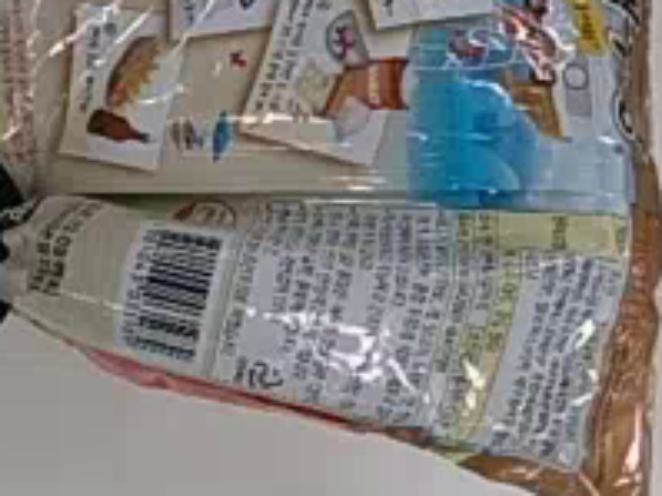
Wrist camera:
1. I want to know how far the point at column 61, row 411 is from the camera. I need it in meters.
0.277m
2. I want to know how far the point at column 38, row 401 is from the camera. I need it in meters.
0.272m
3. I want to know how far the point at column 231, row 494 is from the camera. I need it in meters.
0.314m
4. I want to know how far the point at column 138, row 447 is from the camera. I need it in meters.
0.293m
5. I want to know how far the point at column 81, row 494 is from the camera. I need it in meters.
0.283m
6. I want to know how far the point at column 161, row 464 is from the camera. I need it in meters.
0.298m
